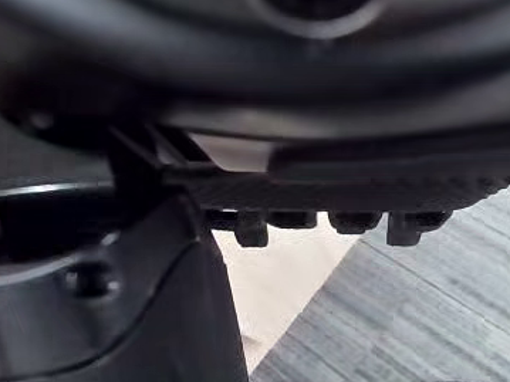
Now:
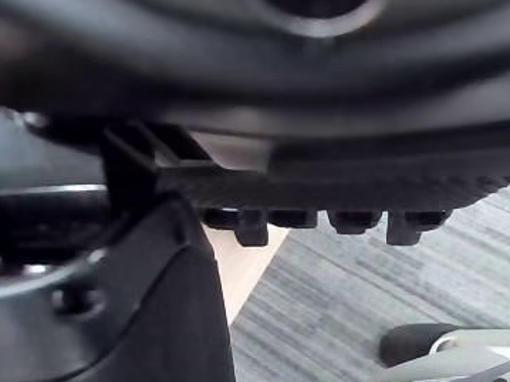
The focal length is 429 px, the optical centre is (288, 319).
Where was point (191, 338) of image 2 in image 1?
on the gripper
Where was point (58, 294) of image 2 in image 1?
on the gripper
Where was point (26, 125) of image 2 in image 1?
moved
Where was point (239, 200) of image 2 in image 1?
on the gripper
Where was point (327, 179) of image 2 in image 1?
on the gripper
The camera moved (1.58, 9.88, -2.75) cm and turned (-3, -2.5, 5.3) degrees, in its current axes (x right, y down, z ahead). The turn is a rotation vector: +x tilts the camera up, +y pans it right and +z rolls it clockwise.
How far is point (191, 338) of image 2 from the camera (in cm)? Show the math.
Match in image 1: it moves with the camera, so can't triangulate
Depth ≈ 6.1 cm
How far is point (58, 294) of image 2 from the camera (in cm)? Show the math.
Match in image 1: it moves with the camera, so can't triangulate
Depth ≈ 4.4 cm
